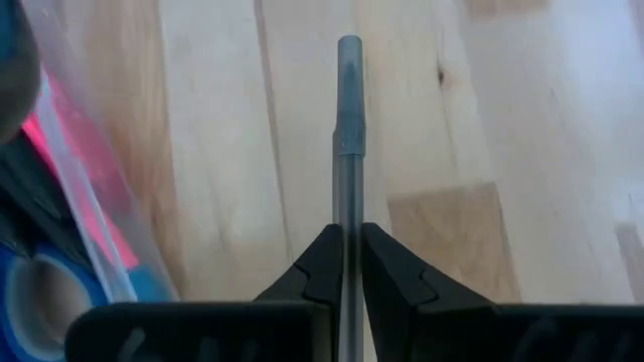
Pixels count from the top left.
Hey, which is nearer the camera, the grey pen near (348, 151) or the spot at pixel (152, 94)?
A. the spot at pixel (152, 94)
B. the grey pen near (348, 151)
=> B
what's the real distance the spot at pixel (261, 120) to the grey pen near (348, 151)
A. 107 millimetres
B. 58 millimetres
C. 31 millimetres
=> B
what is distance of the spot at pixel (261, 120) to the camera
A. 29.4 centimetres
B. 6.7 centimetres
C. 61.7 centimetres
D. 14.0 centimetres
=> D
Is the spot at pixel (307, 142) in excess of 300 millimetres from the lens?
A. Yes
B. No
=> B
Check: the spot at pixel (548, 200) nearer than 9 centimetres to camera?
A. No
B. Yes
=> A
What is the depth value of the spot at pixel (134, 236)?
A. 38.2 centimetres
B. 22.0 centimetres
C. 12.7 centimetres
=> C
